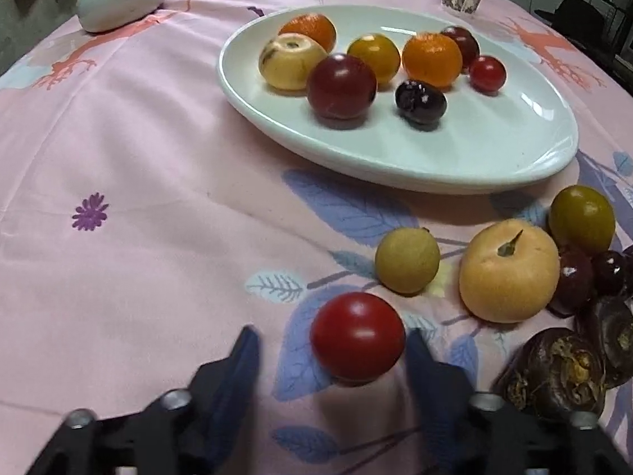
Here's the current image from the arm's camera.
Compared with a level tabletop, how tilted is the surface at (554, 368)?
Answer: 13°
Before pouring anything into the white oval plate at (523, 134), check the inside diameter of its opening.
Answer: 24.7 centimeters
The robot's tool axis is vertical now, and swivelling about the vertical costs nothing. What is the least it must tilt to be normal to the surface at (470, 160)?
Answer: 2°
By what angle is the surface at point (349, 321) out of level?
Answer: 3°
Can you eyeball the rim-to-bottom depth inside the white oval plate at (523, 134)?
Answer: 2.9 centimeters
